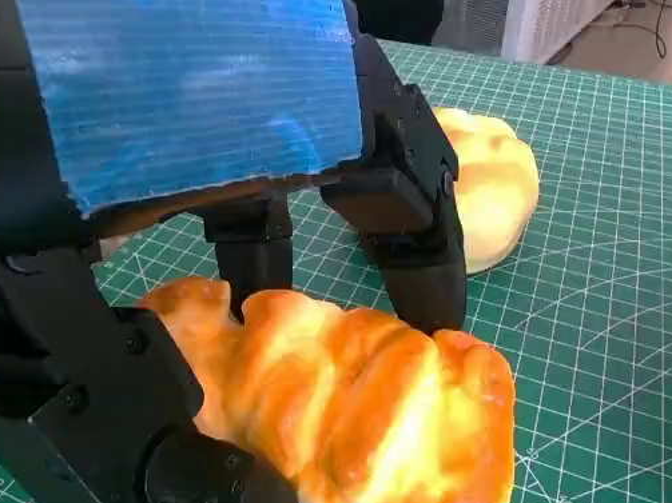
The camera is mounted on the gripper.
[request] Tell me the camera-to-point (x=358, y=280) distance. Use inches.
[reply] 8.4
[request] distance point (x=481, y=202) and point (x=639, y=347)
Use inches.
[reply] 3.1
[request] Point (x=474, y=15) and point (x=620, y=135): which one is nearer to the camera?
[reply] point (x=620, y=135)
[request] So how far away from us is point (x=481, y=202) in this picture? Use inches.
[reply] 7.5
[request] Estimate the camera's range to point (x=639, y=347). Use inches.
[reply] 7.2
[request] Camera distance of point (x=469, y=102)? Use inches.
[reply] 12.3
